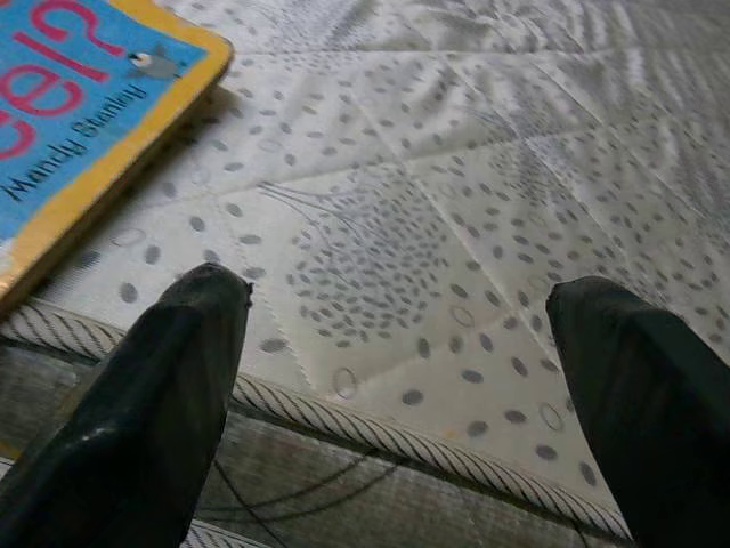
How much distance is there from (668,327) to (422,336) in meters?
0.119

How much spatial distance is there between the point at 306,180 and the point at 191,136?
0.179 feet

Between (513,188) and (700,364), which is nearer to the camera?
(700,364)

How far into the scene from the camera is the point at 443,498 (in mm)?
156

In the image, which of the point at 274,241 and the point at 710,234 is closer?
the point at 274,241

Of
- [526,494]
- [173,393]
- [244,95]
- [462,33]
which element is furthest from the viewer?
[462,33]

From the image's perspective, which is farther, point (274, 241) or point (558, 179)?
point (558, 179)

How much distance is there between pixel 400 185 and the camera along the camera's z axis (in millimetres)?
233

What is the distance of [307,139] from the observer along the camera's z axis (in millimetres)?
232

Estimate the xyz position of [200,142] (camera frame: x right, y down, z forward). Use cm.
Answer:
(-7.4, -5.7, 20.8)

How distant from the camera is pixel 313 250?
7.59 inches

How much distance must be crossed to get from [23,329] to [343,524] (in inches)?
4.63

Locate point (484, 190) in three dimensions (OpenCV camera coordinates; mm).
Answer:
(64, -43, 253)

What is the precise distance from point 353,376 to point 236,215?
0.081 metres

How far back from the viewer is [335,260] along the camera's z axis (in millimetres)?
193

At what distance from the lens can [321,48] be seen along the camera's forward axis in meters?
0.285

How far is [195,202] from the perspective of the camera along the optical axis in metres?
0.188

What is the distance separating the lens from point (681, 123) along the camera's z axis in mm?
393

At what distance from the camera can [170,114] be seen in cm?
18.7

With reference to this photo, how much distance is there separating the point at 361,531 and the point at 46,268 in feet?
0.439

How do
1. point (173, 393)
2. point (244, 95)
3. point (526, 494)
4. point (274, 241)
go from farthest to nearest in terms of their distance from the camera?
point (244, 95) → point (274, 241) → point (526, 494) → point (173, 393)

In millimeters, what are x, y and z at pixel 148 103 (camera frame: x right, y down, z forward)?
(-87, -67, 186)

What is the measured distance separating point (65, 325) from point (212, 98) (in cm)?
13.3
